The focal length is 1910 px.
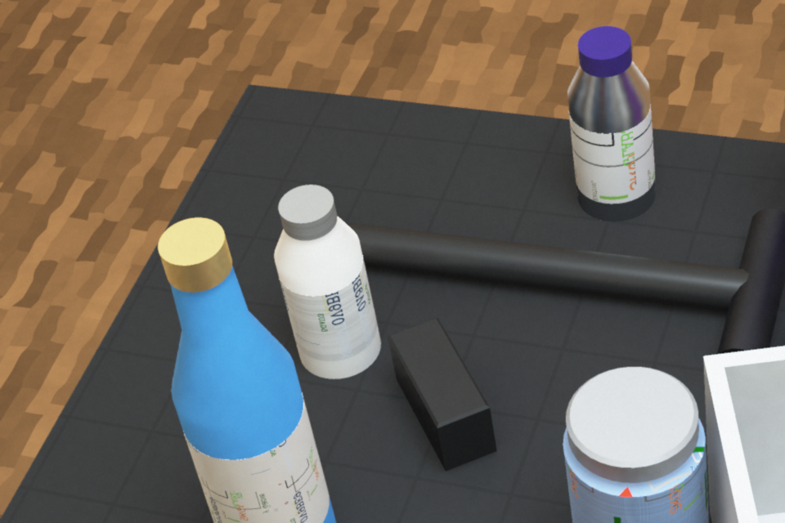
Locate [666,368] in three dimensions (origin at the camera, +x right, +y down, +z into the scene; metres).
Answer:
(0.152, 0.059, 1.058)

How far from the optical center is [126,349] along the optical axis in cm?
112.8

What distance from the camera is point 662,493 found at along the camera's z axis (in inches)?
34.32

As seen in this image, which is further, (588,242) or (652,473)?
(588,242)

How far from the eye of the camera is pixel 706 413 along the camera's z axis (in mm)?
924

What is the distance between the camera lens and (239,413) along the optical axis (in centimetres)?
88.4

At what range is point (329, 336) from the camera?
1062 mm

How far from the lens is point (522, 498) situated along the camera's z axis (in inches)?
39.69

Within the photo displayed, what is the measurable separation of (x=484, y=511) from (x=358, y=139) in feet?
1.041

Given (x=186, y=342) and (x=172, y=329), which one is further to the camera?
(x=172, y=329)

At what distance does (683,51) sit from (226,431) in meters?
1.742

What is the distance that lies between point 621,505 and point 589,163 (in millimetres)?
296

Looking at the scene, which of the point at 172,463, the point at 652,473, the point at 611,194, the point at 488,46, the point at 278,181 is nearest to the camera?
the point at 652,473

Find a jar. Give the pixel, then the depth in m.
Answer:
(635, 450), 0.865 m

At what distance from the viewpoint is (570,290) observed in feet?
3.603

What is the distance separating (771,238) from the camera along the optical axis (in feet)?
3.544

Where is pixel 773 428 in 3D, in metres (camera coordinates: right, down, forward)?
(0.185, 0.081, 0.927)

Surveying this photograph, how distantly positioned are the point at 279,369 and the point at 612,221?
1.056ft

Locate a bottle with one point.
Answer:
(238,392)
